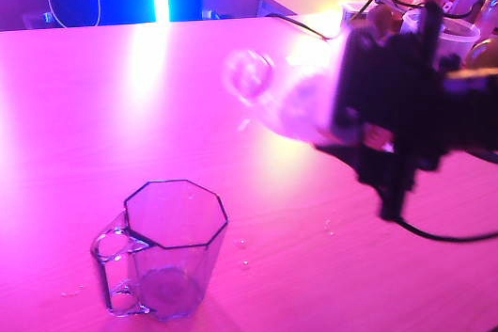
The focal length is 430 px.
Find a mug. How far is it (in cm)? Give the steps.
Location: (168, 231)
Edges: (133, 314), (177, 180)
Apparent span = sqrt((177 - 133)^2 + (314 - 180)^2) = 141 px
Actual span: about 12.4 cm
Distance = focal length * actual span / apparent span = 430 * 12.4 / 141 = 37.8 cm
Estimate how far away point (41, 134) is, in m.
0.556
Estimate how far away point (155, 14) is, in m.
1.205
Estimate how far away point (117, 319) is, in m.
0.372
